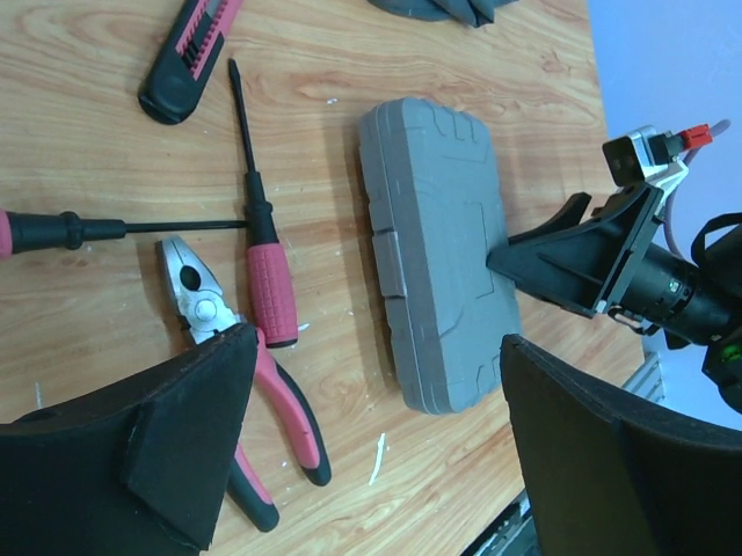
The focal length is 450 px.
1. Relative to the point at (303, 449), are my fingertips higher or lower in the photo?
higher
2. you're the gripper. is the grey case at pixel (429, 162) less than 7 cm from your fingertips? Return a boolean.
false
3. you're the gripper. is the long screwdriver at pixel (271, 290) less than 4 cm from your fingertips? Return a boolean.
false
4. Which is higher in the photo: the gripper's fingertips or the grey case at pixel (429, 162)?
the grey case at pixel (429, 162)
